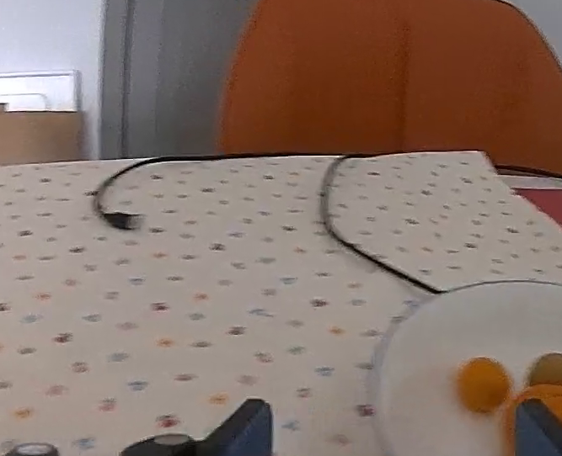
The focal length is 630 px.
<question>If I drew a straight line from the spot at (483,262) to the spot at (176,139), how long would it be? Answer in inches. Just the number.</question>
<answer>55.4</answer>
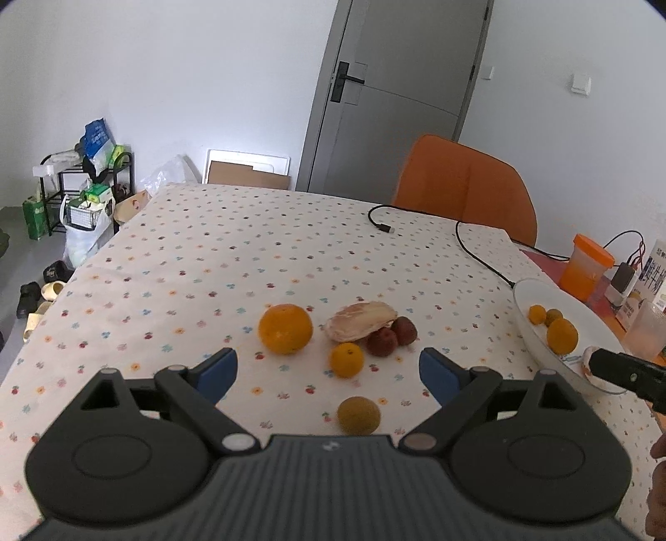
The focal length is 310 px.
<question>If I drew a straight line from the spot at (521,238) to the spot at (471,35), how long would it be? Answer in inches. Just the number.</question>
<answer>56.0</answer>
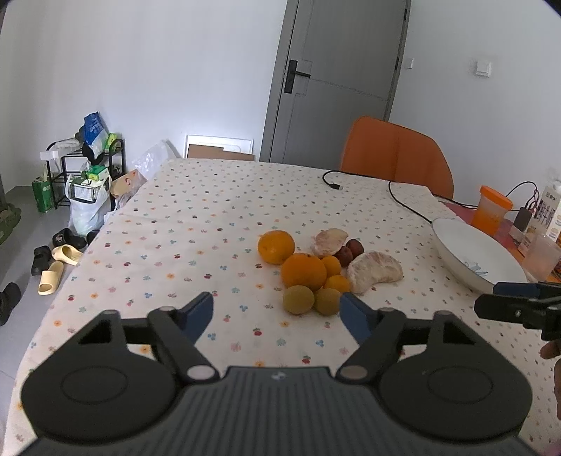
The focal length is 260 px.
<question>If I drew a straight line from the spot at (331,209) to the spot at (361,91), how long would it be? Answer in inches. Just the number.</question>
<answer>61.5</answer>
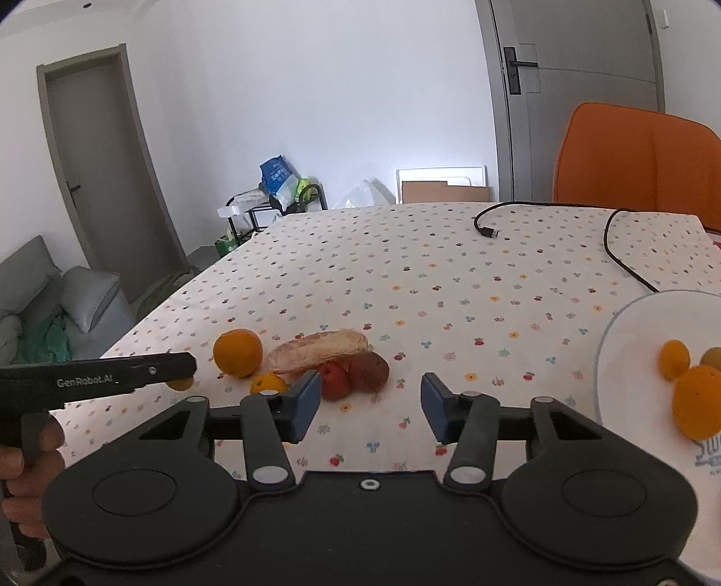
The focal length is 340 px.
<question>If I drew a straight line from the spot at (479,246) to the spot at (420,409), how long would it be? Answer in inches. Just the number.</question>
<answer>8.5</answer>
